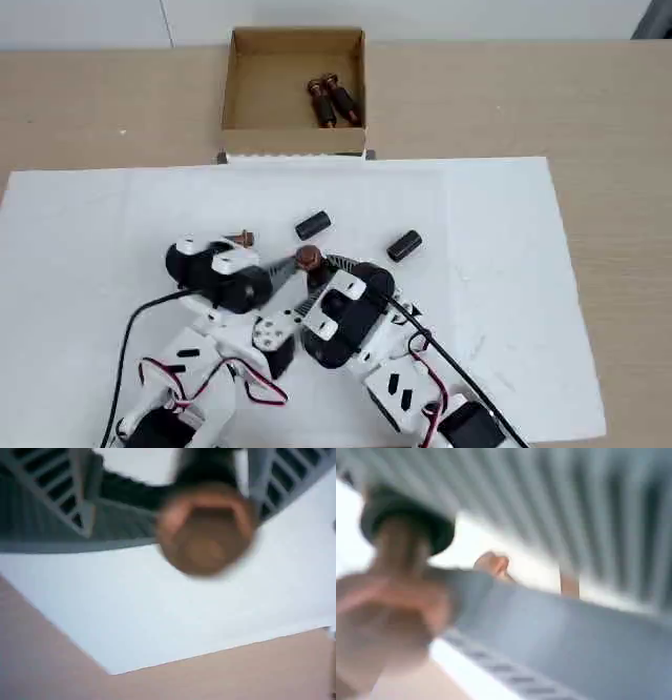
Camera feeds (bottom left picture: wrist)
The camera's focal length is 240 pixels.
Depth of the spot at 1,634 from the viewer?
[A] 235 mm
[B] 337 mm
A
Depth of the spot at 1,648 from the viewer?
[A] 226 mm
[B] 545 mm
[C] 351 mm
A
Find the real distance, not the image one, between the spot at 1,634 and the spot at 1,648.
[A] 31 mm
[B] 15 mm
B
